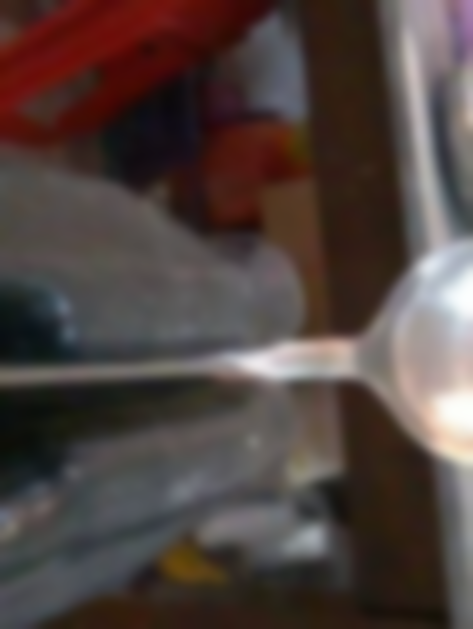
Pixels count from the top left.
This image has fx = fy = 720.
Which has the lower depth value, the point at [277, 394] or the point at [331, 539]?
the point at [277, 394]

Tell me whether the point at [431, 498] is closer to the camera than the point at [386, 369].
no

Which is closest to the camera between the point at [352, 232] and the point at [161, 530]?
the point at [161, 530]

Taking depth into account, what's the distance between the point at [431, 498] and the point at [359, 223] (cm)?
19.6 centimeters

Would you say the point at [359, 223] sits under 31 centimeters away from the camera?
no

